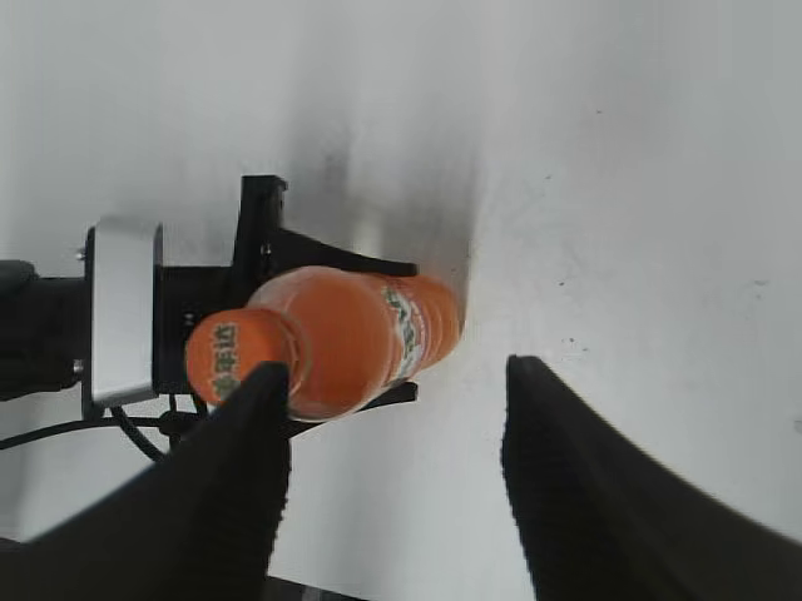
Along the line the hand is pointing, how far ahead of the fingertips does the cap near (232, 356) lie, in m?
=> 0.054m forward.
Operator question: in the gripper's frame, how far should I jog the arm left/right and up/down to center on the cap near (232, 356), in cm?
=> The gripper should go 4.7cm left and 2.1cm down.
